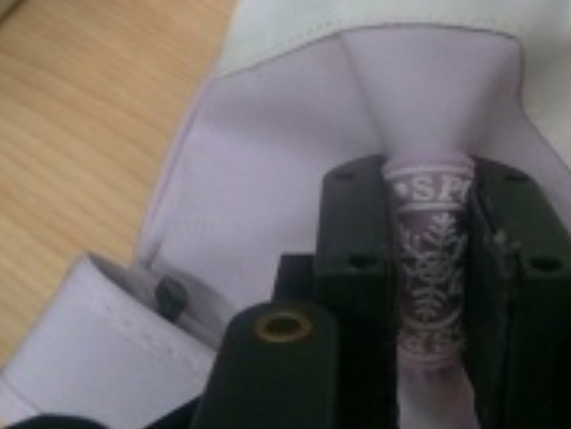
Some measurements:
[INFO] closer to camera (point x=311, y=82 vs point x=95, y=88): Point x=311, y=82
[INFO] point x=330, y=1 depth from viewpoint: 10 centimetres
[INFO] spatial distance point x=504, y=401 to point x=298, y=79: 5 centimetres
